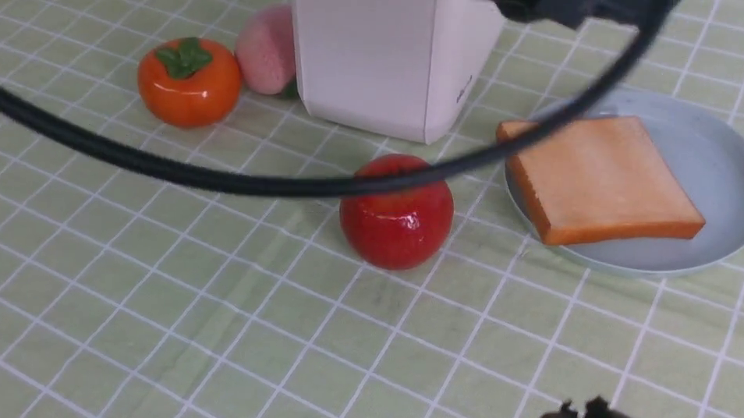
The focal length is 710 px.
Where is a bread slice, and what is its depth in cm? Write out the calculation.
Position in the image: (602, 192)
Edges: (538, 233), (665, 162)
Size in pixels = √((665 − 538)² + (233 − 162)²) = 145 px
Real size ≈ 10.9 cm
Depth = focal length × real size ÷ size in pixels = 710 × 10.9 ÷ 145 = 53.4 cm
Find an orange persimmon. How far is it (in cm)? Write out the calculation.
Position in the image: (189, 80)
Edges: (139, 92), (240, 73)
Size in pixels = √((240 − 139)² + (92 − 73)²) = 103 px
Real size ≈ 9.0 cm
Depth = focal length × real size ÷ size in pixels = 710 × 9.0 ÷ 103 = 62.0 cm
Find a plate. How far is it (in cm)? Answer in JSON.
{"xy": [713, 161], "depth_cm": 55.3}
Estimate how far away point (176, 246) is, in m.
0.568
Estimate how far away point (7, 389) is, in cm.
50.6
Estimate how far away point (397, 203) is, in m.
0.478
